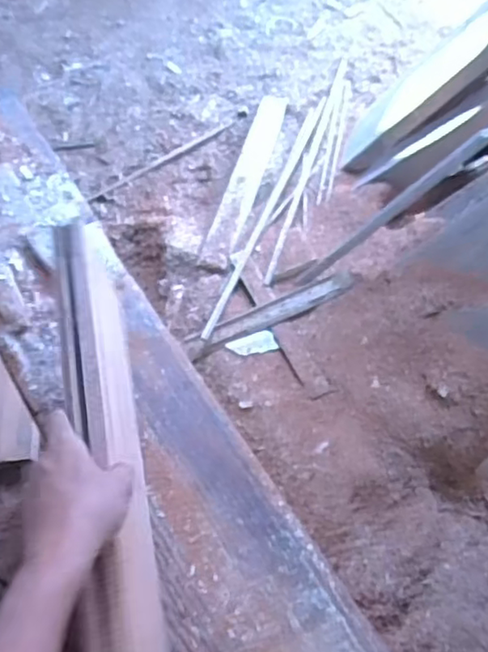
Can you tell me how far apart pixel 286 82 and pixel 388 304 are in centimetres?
97.7

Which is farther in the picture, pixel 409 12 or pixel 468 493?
pixel 409 12

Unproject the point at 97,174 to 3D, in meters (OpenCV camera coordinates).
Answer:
(-0.396, -0.409, 1.735)

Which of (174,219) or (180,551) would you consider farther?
(174,219)

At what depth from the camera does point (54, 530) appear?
0.450m

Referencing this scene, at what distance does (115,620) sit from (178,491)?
24.4 cm

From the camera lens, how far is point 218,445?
76.3cm

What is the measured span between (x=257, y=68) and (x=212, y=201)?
0.567 metres

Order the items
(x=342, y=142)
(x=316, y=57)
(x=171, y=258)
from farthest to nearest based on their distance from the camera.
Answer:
(x=316, y=57)
(x=342, y=142)
(x=171, y=258)

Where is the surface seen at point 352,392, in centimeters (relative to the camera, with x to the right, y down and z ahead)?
(20.5, 12.6, 123.4)

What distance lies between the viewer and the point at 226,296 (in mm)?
1405

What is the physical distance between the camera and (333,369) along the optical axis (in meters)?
1.271

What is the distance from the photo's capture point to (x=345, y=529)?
116.9cm

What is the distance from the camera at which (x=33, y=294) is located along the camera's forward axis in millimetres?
837

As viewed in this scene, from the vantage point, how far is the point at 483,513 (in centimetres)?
117.1

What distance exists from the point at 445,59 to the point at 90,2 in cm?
120.4

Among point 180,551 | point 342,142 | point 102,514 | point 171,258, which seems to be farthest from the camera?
point 342,142

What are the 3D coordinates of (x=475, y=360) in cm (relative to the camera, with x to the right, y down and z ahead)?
(41.0, 6.2, 115.9)

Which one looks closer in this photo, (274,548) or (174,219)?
(274,548)

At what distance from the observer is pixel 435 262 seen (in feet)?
4.083

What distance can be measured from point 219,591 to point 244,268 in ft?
2.835

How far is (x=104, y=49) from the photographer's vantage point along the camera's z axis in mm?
1956

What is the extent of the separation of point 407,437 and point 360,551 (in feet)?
0.711
